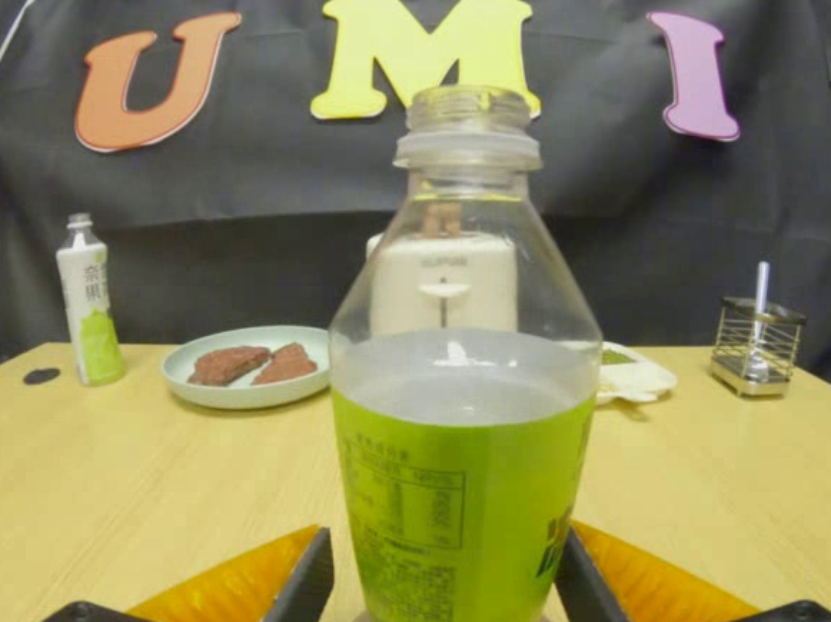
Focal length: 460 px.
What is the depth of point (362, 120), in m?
0.56
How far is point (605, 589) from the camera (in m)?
0.10
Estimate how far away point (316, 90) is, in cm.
54.4
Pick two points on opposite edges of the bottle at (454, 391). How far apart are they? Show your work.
Physical size ≈ 5.7 cm
Edges: (332, 391), (594, 391)
Size in the image = 594 − 332 = 262 px
